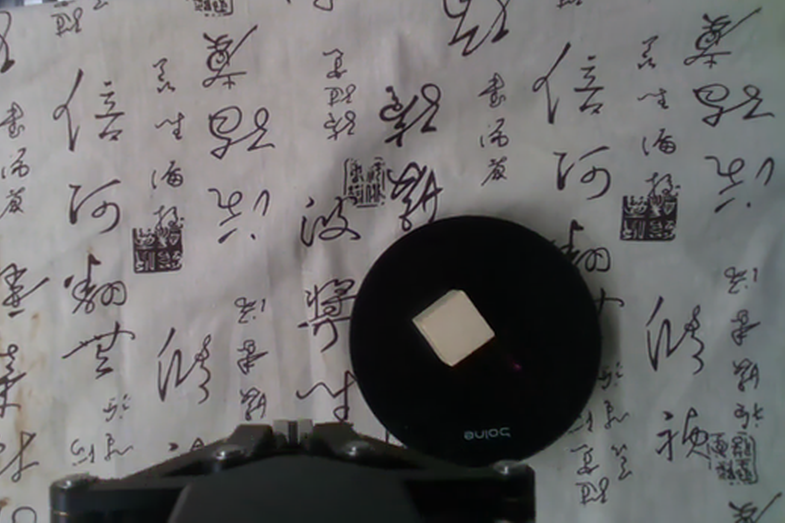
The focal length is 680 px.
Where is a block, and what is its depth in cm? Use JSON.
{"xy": [456, 331], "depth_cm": 38.1}
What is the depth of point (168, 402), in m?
0.426
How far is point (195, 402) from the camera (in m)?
0.425
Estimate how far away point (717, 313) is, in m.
0.425
